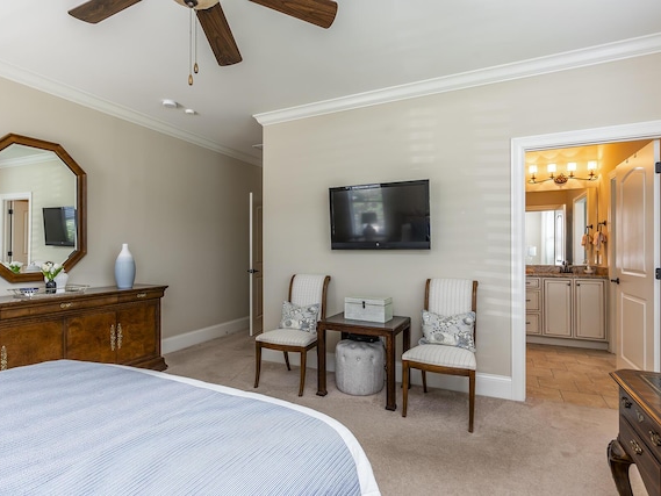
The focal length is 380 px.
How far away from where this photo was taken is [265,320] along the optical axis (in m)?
4.11

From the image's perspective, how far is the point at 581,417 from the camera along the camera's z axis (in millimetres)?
2664

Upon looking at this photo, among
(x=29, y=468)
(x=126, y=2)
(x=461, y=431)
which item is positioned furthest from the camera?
(x=461, y=431)

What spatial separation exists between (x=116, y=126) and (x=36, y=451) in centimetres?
374

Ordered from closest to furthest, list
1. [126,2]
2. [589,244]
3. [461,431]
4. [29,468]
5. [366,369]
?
[29,468] < [126,2] < [461,431] < [366,369] < [589,244]

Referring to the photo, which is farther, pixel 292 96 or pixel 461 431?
pixel 292 96

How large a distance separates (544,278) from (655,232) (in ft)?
6.76

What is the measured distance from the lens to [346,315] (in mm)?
3246

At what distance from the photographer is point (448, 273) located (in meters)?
3.25

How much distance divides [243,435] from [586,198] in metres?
5.43

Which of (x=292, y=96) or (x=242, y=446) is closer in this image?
(x=242, y=446)

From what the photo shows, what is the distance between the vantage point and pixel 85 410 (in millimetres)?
1203

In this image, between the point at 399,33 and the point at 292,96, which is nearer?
the point at 399,33

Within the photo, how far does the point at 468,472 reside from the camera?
204 cm

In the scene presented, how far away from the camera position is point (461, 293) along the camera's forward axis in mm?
3051

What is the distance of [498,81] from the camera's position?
3.05 m

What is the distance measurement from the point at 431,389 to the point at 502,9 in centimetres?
284

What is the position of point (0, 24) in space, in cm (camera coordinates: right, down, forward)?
(-214, -145, 246)

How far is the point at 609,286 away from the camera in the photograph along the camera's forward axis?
432cm

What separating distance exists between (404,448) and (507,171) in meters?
2.22

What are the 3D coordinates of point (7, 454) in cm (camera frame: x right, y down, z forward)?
(-81, 52, 95)

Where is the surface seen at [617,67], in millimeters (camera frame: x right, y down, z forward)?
(2098, -1316, 2710)

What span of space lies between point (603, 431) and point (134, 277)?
158 inches
